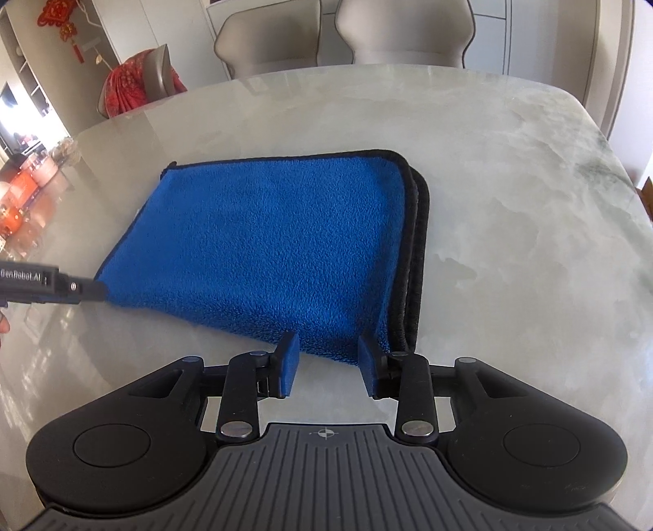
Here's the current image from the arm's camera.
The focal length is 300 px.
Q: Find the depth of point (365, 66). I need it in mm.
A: ~449 millimetres.
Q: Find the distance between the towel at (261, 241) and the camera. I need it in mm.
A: ~229 millimetres.
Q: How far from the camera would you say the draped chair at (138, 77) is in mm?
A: ~909 millimetres.
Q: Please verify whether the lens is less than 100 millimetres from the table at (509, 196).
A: Nope.
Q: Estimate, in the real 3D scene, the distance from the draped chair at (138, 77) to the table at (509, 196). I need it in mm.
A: ~1382 millimetres.
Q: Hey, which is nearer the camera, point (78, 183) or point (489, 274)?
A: Point (489, 274).
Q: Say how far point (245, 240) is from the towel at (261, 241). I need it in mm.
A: ~15 millimetres.
